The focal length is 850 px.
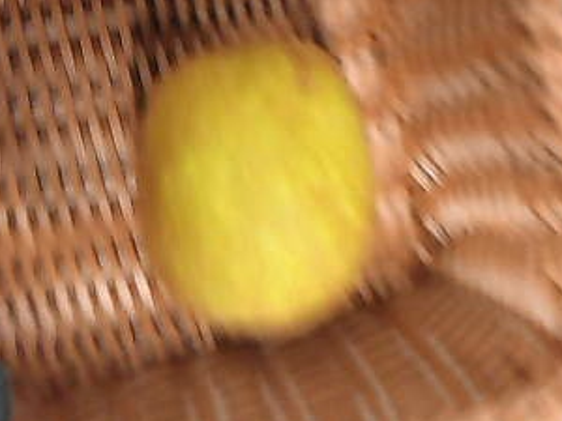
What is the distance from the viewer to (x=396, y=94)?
0.24m

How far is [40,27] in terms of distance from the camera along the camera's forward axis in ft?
0.76

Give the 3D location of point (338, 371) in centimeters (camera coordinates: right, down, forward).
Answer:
(1.5, 4.2, 22.5)

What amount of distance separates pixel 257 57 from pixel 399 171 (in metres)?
0.07

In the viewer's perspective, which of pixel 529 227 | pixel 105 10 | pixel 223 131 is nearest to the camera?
pixel 223 131

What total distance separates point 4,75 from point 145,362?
0.285 feet

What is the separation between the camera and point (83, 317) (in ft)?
0.78

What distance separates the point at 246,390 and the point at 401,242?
0.208ft

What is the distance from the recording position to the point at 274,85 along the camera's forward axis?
19.3cm

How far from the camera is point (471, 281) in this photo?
235mm

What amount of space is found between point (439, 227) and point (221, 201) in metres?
0.08

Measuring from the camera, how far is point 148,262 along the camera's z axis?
240 mm

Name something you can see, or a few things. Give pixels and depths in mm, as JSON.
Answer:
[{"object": "yellow-brown fruit", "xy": [255, 186], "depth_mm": 192}]

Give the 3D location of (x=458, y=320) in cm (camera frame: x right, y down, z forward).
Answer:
(4.8, 3.0, 22.9)

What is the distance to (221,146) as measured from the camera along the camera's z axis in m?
0.19

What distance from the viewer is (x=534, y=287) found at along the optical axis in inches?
8.41

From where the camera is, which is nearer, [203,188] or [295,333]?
[203,188]
